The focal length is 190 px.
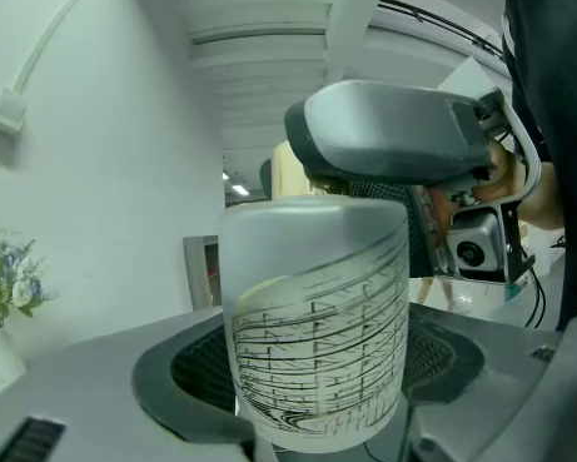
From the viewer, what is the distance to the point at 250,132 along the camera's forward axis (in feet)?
8.271

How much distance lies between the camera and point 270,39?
1.102m

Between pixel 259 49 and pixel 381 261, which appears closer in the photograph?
pixel 381 261

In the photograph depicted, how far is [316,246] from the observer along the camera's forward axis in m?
0.053

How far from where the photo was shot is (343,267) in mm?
53

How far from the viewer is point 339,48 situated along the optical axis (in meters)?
1.100

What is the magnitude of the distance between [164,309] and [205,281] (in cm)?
32.6

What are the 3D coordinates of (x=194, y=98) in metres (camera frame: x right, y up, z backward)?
(-0.799, 1.054, -1.271)

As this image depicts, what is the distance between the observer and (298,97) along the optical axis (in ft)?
6.266

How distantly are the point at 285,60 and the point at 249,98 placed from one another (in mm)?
642

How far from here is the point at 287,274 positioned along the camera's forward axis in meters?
0.055

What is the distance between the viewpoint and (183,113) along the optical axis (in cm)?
113.2

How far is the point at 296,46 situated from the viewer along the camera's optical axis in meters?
1.192

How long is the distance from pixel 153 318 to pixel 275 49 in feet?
6.778

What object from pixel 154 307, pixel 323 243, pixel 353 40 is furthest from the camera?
pixel 353 40

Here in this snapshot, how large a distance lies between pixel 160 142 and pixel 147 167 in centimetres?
20.5

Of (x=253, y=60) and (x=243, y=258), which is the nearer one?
(x=243, y=258)

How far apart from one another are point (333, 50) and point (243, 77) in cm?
91.8

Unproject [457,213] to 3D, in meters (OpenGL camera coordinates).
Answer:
(0.109, 0.009, -0.093)

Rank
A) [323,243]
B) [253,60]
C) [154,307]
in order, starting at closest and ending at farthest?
[323,243], [154,307], [253,60]

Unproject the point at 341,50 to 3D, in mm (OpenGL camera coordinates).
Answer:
(393, 1499, -1128)

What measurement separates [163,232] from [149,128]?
0.560 m

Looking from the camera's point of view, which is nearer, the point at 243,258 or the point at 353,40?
the point at 243,258
